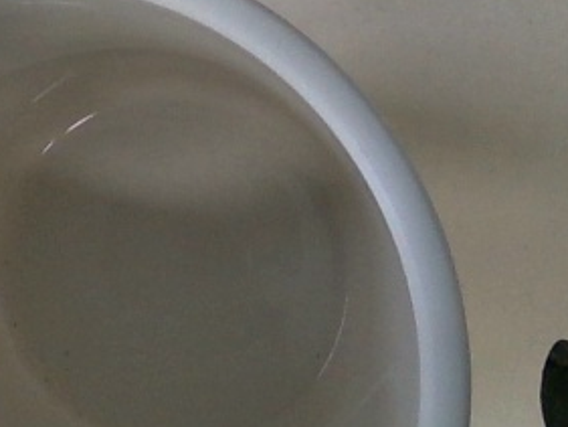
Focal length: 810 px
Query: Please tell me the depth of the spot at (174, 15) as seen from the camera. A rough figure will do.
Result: 8 cm
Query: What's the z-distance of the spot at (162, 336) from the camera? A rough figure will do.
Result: 17 cm
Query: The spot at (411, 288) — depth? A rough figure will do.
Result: 8 cm
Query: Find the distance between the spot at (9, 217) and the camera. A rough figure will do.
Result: 17 cm
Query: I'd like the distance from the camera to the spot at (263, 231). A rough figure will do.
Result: 17 cm
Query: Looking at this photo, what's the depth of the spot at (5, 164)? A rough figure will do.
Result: 16 cm
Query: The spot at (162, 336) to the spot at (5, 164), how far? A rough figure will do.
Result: 5 cm
